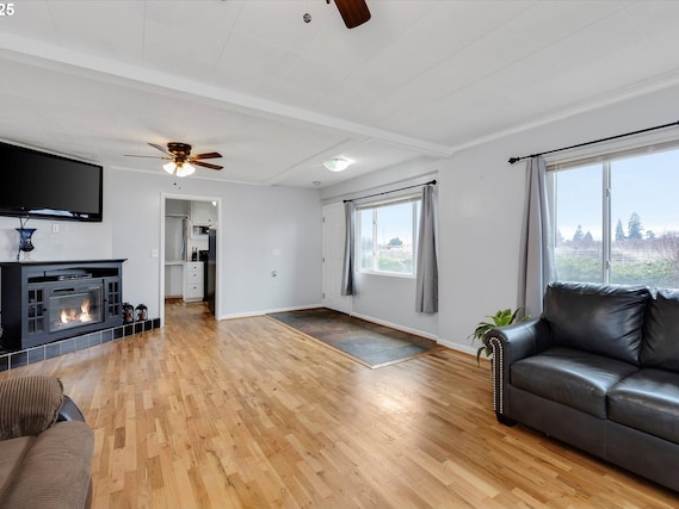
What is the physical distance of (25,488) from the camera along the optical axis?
1058 mm

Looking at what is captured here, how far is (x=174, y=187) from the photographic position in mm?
5374

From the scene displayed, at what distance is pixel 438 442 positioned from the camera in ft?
7.15

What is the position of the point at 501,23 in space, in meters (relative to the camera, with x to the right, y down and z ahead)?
(0.88, -1.25, 1.80)

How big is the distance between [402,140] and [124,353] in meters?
4.07

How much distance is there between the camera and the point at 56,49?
1.97m

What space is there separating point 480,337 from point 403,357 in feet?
3.06

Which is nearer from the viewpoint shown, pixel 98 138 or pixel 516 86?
pixel 516 86

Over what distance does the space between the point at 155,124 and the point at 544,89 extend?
11.2 ft

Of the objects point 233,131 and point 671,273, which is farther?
point 233,131

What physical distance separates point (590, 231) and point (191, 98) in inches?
137

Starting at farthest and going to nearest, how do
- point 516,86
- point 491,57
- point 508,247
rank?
point 508,247
point 516,86
point 491,57

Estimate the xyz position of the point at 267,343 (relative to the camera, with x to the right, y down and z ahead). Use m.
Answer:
(-0.94, 1.17, 4.39)

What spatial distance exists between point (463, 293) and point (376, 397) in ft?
5.84

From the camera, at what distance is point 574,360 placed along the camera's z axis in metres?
2.29

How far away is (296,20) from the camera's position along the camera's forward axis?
1.78m

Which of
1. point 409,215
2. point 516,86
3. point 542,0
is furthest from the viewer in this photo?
point 409,215

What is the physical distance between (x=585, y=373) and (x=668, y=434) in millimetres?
452

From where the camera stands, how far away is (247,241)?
19.9ft

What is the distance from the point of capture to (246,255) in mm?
6068

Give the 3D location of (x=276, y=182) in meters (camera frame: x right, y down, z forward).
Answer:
(-1.14, -1.30, 6.06)

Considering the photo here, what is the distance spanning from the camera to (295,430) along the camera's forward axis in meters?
2.33

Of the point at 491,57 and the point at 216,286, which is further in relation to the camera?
the point at 216,286
